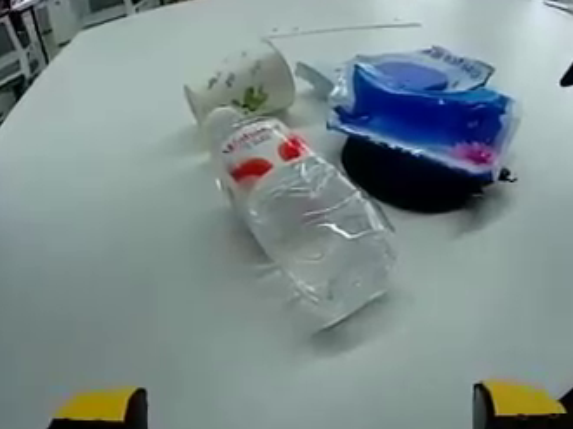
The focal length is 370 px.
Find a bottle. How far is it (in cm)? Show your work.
Location: (302, 219)
Opposite edges: (254, 236), (342, 174)
Size in pixels = √((342 − 254)² + (236 − 174)²) = 108 px
Physical size ≈ 5.6 cm
Depth = focal length × physical size / size in pixels = 370 × 5.6 / 108 = 19.2 cm
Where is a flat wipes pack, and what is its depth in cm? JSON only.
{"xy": [429, 115], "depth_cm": 25.4}
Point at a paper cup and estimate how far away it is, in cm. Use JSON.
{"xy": [243, 85], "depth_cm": 27.9}
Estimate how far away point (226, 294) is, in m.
0.198
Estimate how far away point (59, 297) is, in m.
0.196
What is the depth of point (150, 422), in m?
0.146
